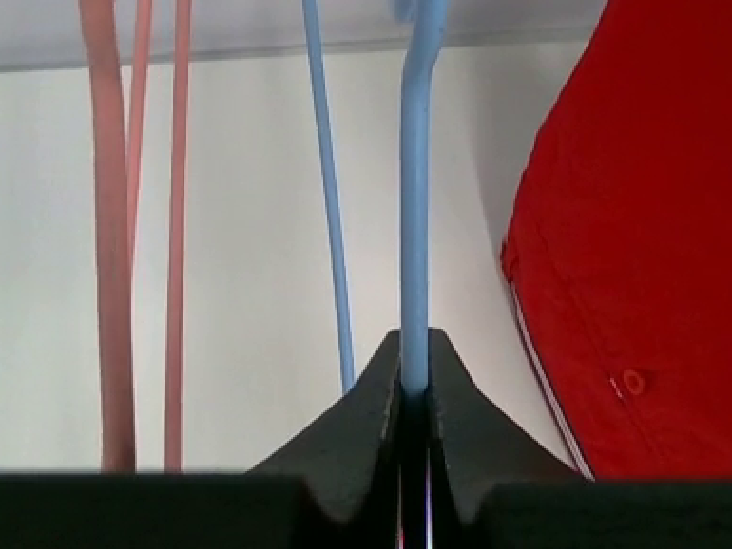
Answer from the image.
**Question:** Which sits in front relative to the camera, the point at 232,113 or the point at 687,52?
**Answer:** the point at 687,52

**Question:** Which sits in front relative to the camera, the point at 88,496 or the point at 211,295?
**Answer:** the point at 88,496

**Question:** Checking: how far is the point at 202,171 from the point at 88,496 in m?
**Answer:** about 0.515 metres

**Question:** What's the distance between the point at 232,113 and the point at 687,52 in m?
**Answer:** about 0.344 metres

**Question:** I want to know how far the point at 164,405 is from the camera. (in m)
**Answer:** about 0.482 metres

**Question:** In this picture, how far from the camera is the point at 373,152 in m?
**Answer:** about 0.546 metres

**Question:** In this picture, how far from the camera is the point at 202,171 in m?
**Answer:** about 0.533 metres

